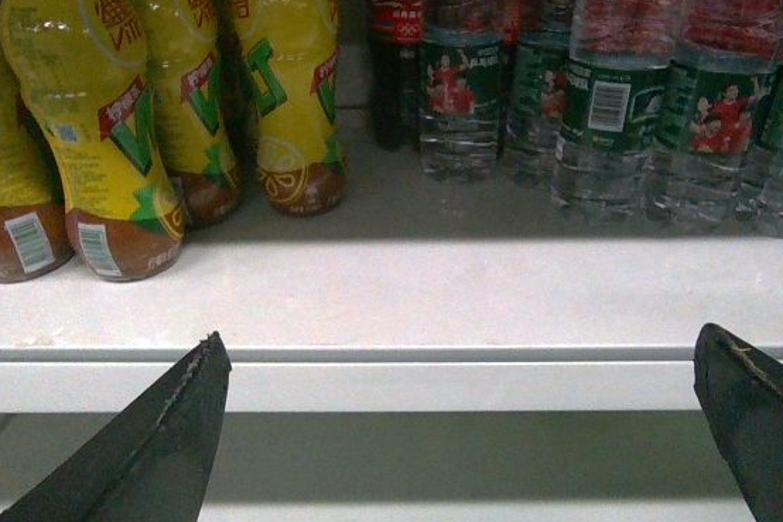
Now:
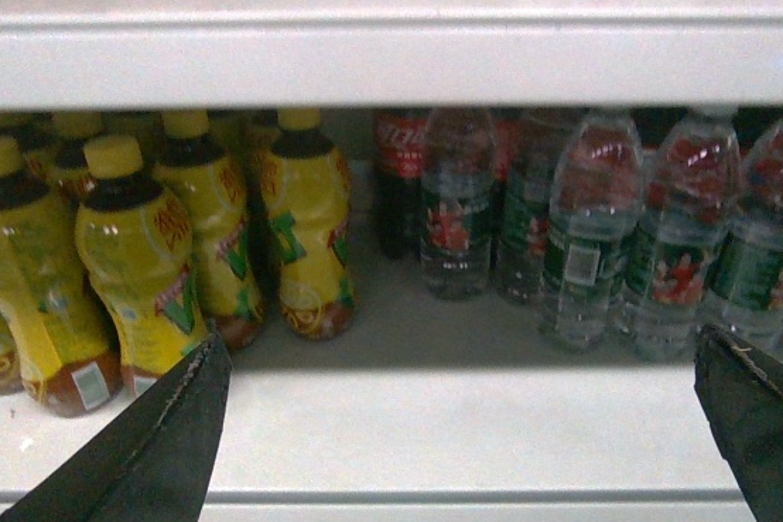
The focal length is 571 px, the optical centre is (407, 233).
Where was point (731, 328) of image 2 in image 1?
[780, 187]
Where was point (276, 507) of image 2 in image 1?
[246, 366]
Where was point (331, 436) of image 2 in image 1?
[314, 299]
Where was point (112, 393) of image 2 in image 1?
[57, 258]
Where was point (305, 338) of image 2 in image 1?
[287, 213]
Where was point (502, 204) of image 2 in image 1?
[512, 66]
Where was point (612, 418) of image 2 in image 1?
[646, 282]
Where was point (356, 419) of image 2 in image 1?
[345, 284]
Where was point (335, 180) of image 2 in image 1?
[320, 4]
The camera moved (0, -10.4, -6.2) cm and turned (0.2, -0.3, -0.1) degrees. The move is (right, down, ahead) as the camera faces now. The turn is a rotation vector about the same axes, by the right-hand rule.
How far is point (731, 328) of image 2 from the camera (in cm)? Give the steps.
In image 1: (780, 187)
Lens distortion: small
With the camera's turn undone = (780, 187) rotated by (-0.2, 0.3, 0.1) degrees = (784, 190)
Parallax in y = 190 - 328 = -138 px
Pixels from centre = 190 - 233 = -43 px
Depth = (focal length · move down - pixels from centre · move ahead) / parallax = (571 · (-10.4) - (-43) · (-6.2)) / (-138) = (-5938.4 - 266.6) / (-138) = -6205 / (-138) = 45.0 cm
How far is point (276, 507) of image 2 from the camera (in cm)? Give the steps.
In image 1: (246, 366)
Lens distortion: small
With the camera's turn undone = (246, 366) rotated by (-0.2, 0.3, 0.1) degrees = (249, 368)
Parallax in y = 368 - 507 = -139 px
Pixels from centre = 368 - 233 = 135 px
Depth = (focal length · move down - pixels from centre · move ahead) / parallax = (571 · (-10.4) - 135 · (-6.2)) / (-139) = (-5938.4 - (-837)) / (-139) = -5101.4 / (-139) = 36.7 cm
